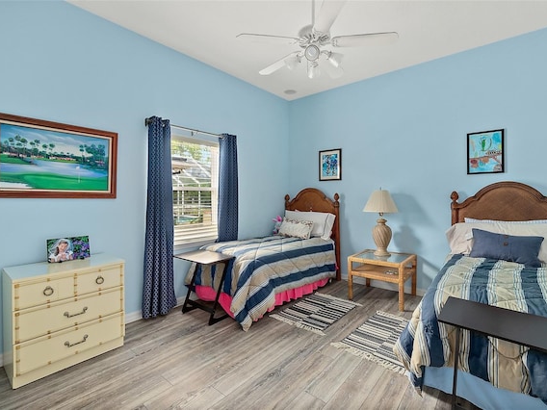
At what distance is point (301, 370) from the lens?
2.07m

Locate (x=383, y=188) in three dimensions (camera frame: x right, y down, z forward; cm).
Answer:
(147, -22, 380)

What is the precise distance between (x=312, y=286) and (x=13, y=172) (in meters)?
3.07

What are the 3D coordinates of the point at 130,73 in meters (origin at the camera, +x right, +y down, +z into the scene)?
(-1.39, -1.28, 2.86)

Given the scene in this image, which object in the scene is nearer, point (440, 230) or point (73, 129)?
point (73, 129)

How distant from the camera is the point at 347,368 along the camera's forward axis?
6.82ft

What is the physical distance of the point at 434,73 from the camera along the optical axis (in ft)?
11.1

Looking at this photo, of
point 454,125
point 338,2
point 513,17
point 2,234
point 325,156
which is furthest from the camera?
point 325,156

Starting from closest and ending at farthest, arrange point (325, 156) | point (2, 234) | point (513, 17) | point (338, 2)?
1. point (338, 2)
2. point (2, 234)
3. point (513, 17)
4. point (325, 156)

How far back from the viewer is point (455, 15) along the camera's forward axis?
99.8 inches

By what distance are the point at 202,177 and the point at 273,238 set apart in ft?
4.12

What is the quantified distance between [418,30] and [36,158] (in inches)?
140

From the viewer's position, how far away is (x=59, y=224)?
2439 millimetres

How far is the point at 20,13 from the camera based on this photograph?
7.34ft

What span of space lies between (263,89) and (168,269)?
2882 millimetres

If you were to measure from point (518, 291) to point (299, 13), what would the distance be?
8.80 feet

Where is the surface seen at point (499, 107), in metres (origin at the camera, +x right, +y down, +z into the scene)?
(2.39, -1.03, 2.97)

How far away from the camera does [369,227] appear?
3926 millimetres

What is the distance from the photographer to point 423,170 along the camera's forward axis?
348 centimetres

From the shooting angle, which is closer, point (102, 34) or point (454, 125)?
point (102, 34)

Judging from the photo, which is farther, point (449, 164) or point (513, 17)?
point (449, 164)

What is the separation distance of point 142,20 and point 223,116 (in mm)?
1334

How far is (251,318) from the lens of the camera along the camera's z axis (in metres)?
2.71
